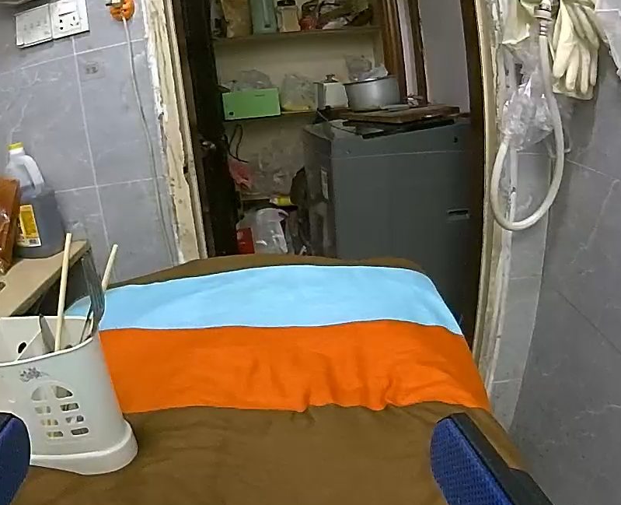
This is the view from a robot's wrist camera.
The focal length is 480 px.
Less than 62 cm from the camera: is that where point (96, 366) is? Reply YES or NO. YES
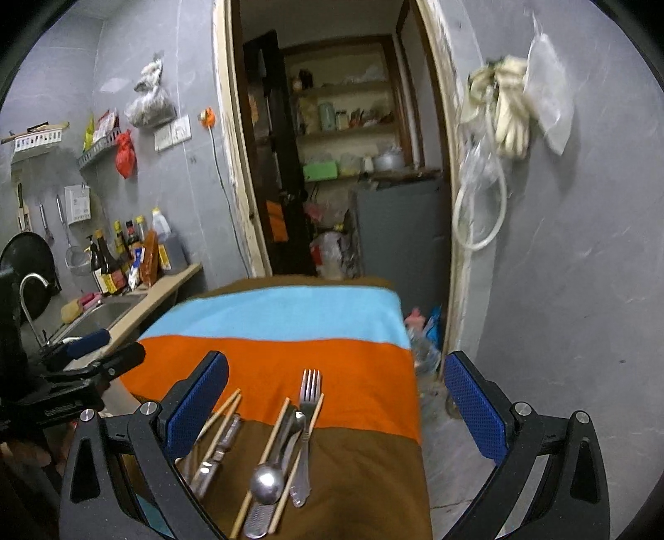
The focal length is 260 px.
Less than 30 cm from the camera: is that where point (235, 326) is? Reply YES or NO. NO
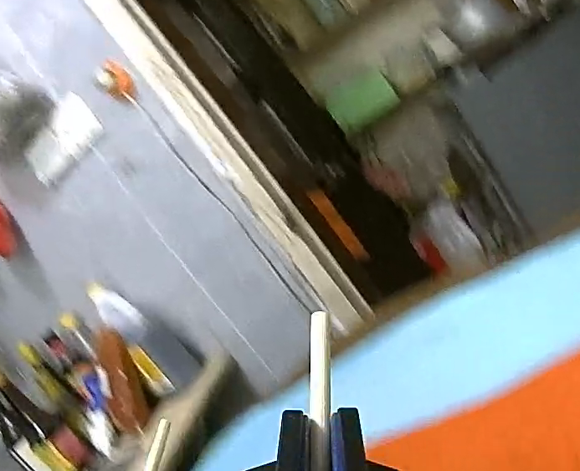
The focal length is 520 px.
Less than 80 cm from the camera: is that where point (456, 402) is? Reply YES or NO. YES
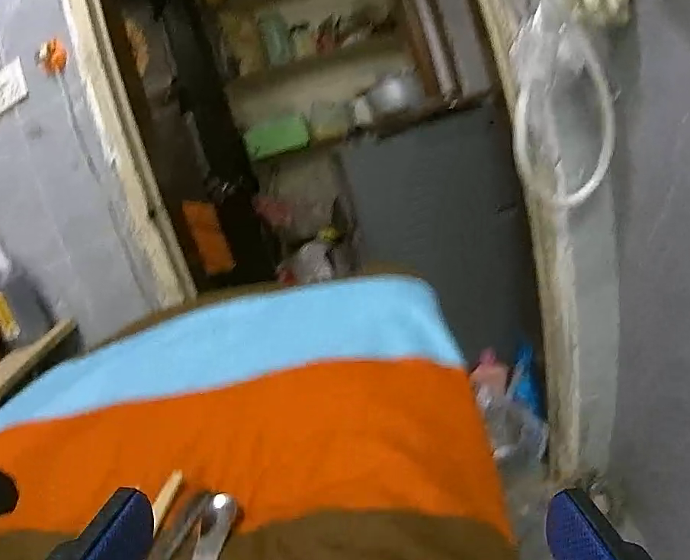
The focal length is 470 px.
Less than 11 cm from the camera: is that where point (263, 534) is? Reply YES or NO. NO
